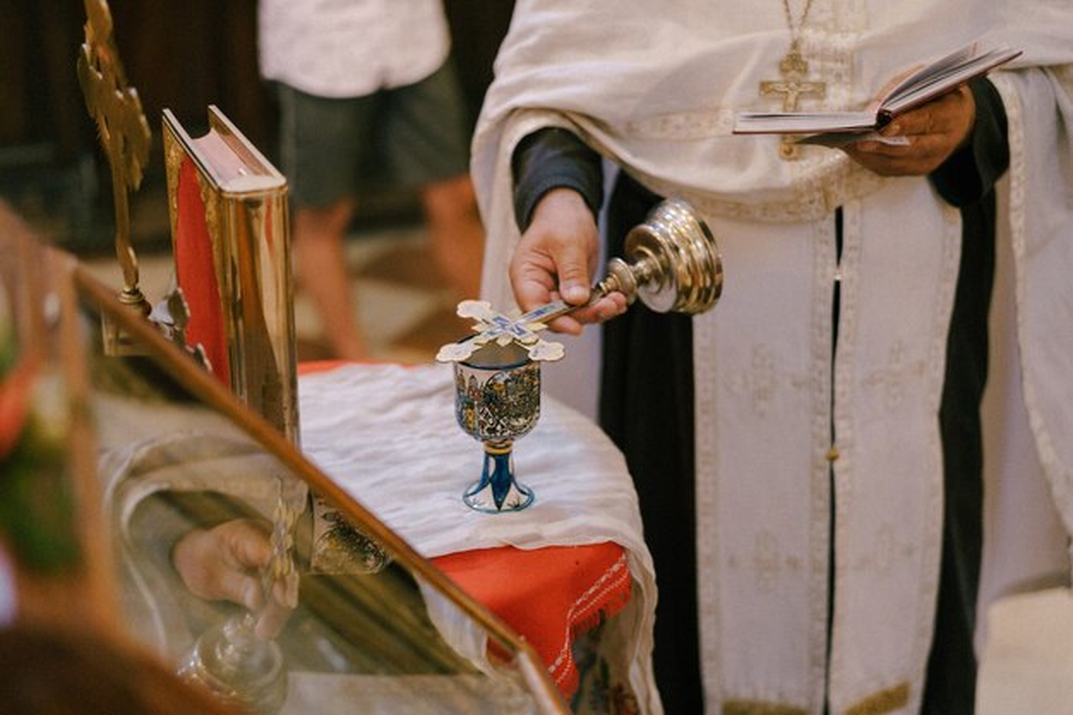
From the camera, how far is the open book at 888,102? about 174.4 cm
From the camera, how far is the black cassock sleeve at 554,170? about 187.3 cm
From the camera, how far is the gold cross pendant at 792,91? about 189.0 cm
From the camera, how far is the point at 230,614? about 116.0 cm
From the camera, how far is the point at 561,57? about 195.2 cm
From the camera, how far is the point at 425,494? about 162.2 cm
